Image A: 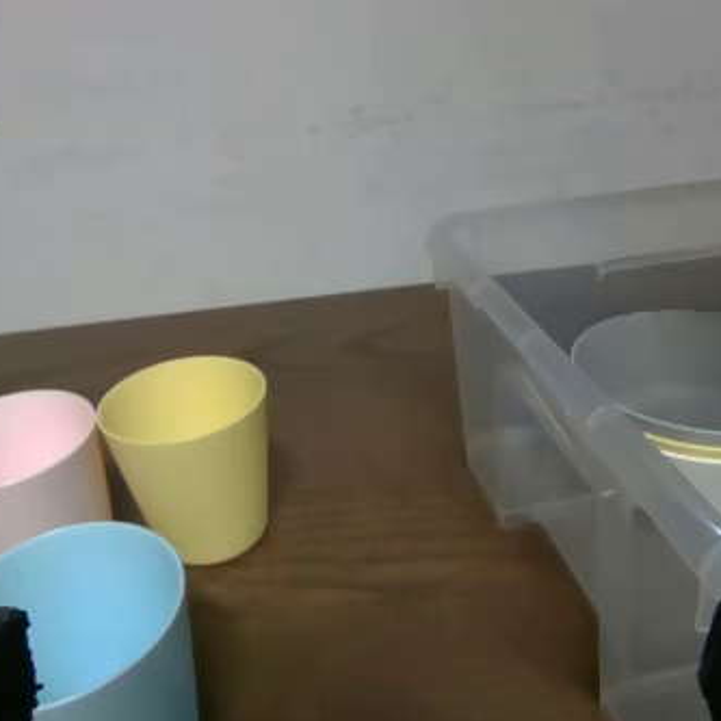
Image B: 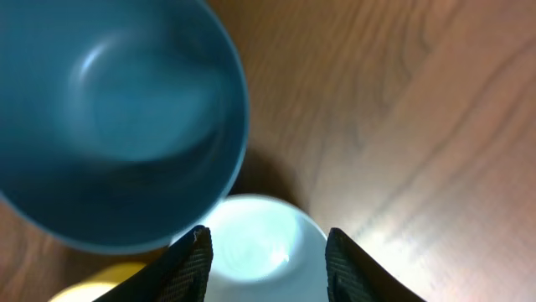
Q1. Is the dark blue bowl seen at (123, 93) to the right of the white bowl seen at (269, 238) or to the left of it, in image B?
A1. left

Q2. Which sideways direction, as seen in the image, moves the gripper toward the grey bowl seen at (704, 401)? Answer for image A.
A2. right

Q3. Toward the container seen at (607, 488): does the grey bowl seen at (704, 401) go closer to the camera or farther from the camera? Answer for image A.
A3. closer

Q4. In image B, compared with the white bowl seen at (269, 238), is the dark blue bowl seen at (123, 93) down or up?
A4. up

